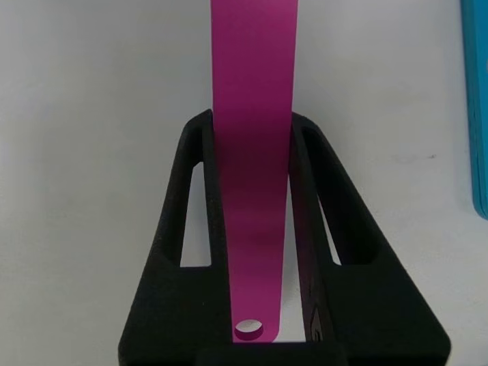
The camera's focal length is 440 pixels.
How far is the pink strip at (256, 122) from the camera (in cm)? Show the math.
Physical span ~ 2.1 cm
Opposite edges: (213, 122), (291, 122)
Span in pixels = 291 - 213 = 78 px
Depth = focal length * physical span / span in pixels = 440 * 2.1 / 78 = 11.8 cm
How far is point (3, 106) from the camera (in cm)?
14.6
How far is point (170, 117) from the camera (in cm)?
15.3
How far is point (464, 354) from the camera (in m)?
0.165
